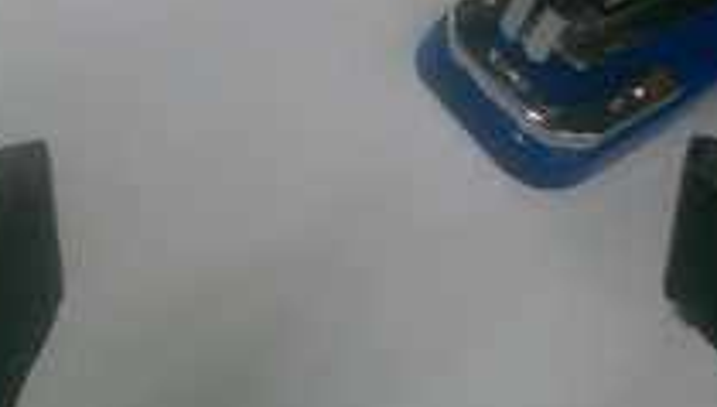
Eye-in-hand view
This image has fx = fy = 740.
| pixel column 390, row 169 distance from viewpoint | 189 mm |
| distance pixel column 367, row 343 to pixel column 244, row 357 | 27 mm |
| pixel column 667, row 388 distance from lens | 172 mm |
| distance camera to pixel column 315, row 94 | 197 mm |
| closer to camera (pixel column 104, row 251 vs pixel column 186, row 49) | pixel column 104, row 251 |
| camera depth of pixel column 244, row 357 | 156 mm |
